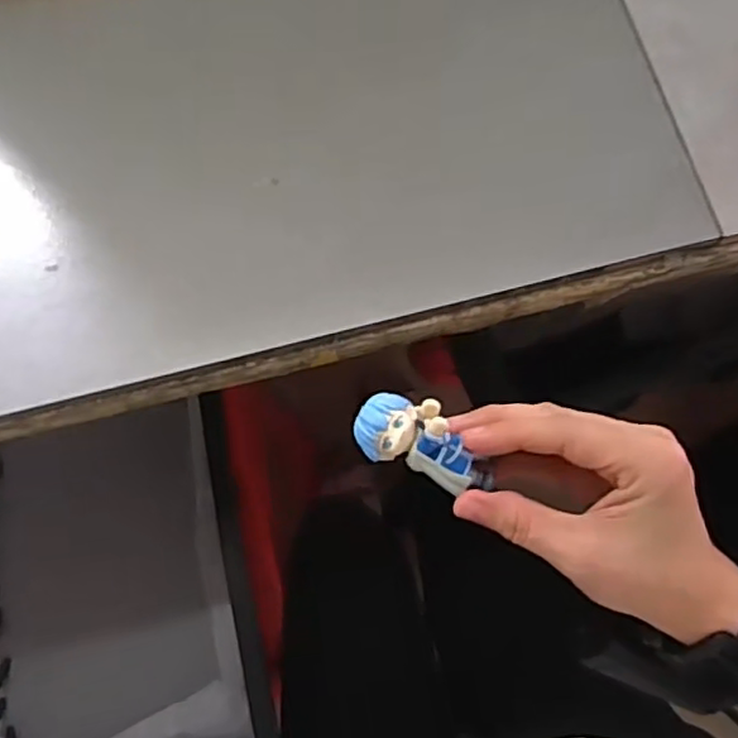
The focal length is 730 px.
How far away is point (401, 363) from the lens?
110.5 centimetres

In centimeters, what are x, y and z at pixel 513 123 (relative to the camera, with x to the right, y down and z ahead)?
(7.7, -12.9, 41.2)

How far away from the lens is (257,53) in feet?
1.418

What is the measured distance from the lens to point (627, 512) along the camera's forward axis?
0.929 feet

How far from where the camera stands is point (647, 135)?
1.299 feet

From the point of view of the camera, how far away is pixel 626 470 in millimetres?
284

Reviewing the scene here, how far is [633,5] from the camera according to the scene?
0.423 metres

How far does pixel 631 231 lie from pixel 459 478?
16.6cm

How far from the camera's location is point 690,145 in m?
0.392

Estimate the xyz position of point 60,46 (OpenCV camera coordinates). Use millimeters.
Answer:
(-177, -180, 430)

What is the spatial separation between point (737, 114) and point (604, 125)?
67 millimetres

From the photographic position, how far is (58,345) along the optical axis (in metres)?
0.364

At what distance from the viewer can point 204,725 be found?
0.521 meters

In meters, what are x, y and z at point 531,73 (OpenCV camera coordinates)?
(0.087, -0.157, 0.417)
